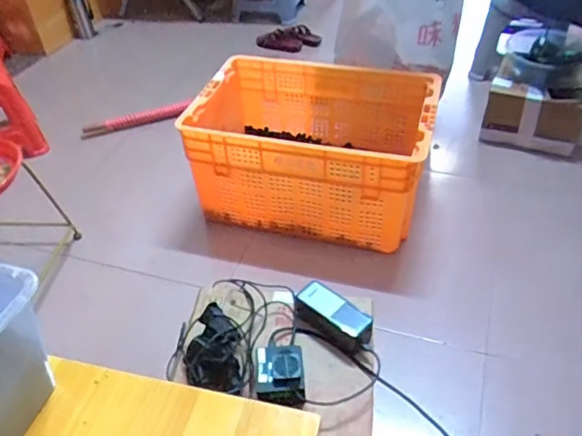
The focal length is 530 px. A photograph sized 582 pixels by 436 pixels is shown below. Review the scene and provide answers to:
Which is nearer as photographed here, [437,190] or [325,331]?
[325,331]

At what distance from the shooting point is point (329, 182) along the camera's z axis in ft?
3.965

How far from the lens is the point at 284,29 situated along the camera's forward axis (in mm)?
2271

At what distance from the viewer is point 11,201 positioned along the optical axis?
1.262 meters

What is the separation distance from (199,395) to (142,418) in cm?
5.7

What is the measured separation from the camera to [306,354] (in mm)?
855

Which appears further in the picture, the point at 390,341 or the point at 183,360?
the point at 390,341

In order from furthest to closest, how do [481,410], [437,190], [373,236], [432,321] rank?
[437,190] > [373,236] > [432,321] > [481,410]

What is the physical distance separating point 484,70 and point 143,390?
1.968 meters

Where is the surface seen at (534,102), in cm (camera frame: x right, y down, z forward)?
(73.2, -34.9, 159.5)

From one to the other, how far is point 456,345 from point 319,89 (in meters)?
0.765

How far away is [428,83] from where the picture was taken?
1380mm

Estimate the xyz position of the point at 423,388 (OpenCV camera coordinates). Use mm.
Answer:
(261, 337, 1048)

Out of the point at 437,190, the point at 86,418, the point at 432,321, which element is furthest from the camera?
the point at 437,190

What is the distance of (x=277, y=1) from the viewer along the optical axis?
2.543m

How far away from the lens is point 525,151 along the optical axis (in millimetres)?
1644

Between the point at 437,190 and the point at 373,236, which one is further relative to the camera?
the point at 437,190

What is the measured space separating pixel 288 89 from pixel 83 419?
1169 millimetres

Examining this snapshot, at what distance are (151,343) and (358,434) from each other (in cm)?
59.6

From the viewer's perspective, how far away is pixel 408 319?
45.13 inches

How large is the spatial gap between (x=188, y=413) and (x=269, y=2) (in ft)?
7.846

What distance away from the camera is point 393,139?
4.927ft

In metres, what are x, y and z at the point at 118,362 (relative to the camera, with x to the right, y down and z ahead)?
(-0.386, 0.322, 1.186)
